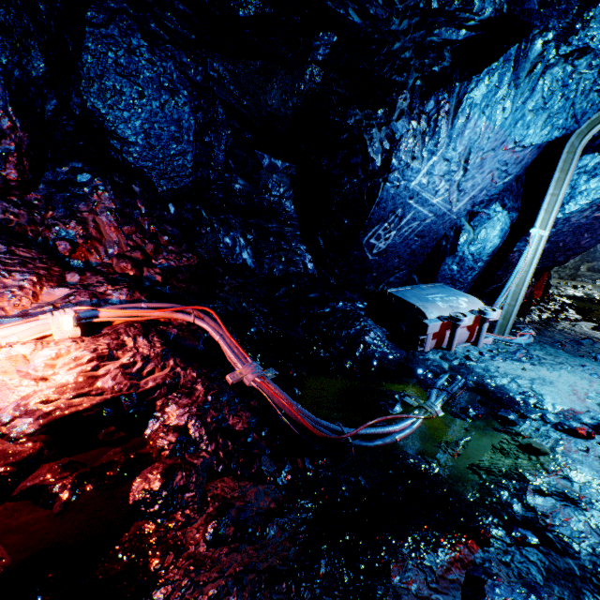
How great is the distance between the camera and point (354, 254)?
5.36 m

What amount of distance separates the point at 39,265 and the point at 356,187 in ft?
13.7

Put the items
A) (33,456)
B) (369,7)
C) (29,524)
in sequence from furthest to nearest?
(369,7) > (33,456) > (29,524)

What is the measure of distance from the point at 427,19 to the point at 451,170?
1.87 m

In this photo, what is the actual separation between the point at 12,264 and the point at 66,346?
1.27 m

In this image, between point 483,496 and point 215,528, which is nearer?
point 215,528

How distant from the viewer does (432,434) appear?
2.87 metres

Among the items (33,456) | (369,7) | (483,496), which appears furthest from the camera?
(369,7)

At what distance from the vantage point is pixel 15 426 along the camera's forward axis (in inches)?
86.0

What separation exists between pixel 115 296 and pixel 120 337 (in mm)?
757

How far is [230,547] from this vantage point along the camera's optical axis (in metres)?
1.65

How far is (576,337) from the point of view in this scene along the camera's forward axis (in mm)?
6219

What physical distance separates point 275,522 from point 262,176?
14.2 feet

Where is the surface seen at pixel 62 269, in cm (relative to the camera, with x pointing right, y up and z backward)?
(-276, 35, -349)

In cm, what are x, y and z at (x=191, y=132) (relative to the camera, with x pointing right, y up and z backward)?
(-144, 222, -398)

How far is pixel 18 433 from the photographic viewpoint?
2.14 meters

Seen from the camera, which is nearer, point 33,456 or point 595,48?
point 33,456

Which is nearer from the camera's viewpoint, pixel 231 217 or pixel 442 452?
pixel 442 452

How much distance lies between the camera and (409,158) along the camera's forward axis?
421 centimetres

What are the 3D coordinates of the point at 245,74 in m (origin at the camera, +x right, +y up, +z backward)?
(-0.65, 2.67, -3.55)

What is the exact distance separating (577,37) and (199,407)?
5413mm

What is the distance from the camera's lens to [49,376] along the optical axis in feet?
8.24

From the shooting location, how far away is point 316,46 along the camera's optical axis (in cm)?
340
